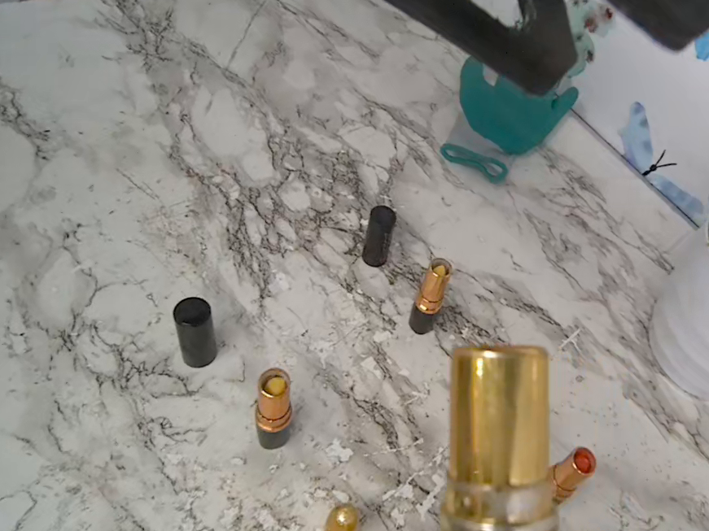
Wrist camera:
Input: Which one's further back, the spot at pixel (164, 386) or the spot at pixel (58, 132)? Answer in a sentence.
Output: My answer is the spot at pixel (58, 132).
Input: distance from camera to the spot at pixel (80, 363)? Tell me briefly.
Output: Approximately 14.6 inches.
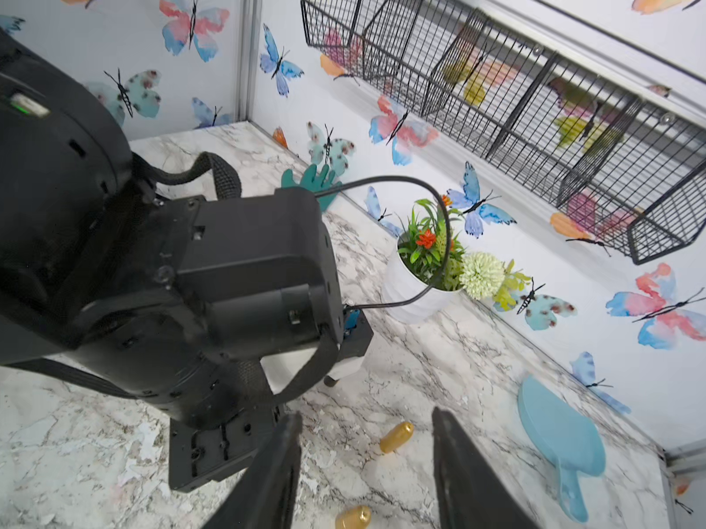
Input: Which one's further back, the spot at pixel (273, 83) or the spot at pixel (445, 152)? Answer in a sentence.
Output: My answer is the spot at pixel (273, 83).
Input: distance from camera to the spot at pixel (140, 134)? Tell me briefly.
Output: Approximately 25.8 inches.
